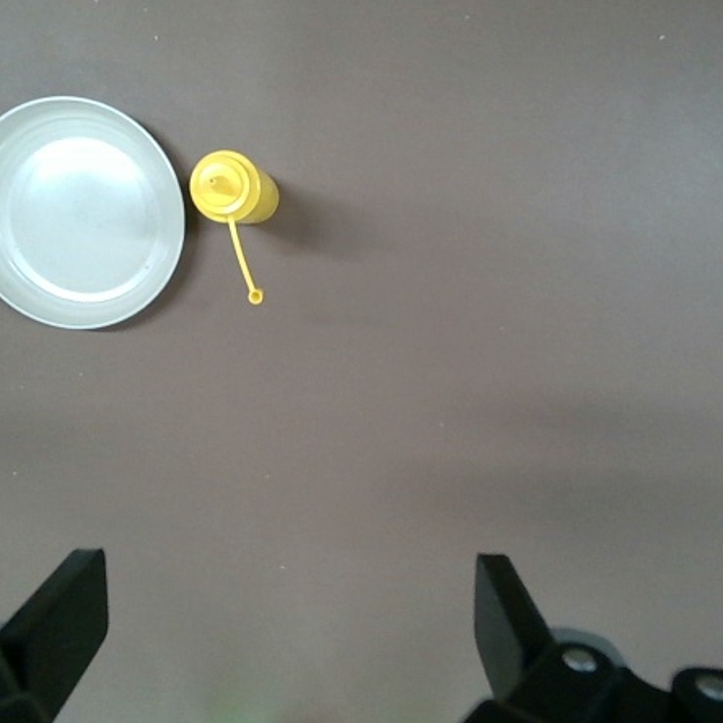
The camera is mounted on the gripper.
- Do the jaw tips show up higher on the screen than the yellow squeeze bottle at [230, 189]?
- Nope.
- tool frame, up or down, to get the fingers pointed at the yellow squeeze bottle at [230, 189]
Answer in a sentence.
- To aim directly at the yellow squeeze bottle at [230, 189], the end effector must shift, in its own frame, up.
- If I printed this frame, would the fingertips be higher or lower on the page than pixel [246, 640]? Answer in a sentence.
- The fingertips are higher in the frame.
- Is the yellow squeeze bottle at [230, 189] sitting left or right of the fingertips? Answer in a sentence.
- In this image, the yellow squeeze bottle at [230, 189] sits on the gripper's left.
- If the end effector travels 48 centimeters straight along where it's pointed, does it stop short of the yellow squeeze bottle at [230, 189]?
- Nope.
